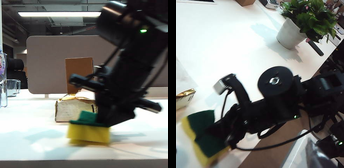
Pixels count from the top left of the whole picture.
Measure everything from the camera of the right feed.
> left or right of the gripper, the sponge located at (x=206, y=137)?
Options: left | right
left
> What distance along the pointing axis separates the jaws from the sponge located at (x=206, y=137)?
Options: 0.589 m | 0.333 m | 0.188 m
0.188 m
